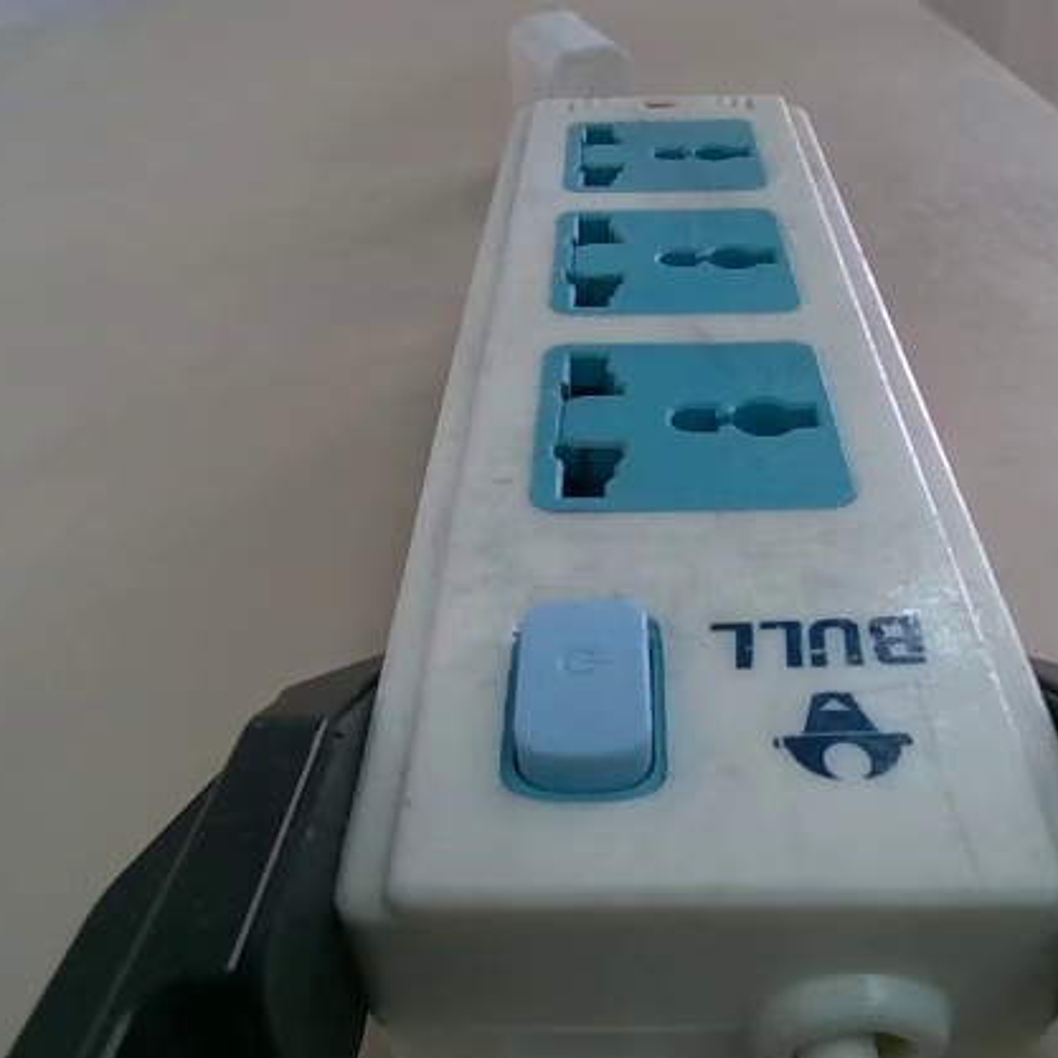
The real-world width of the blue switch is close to 0.011 m.
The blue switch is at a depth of 0.079 m.
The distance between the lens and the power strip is 0.074 m.
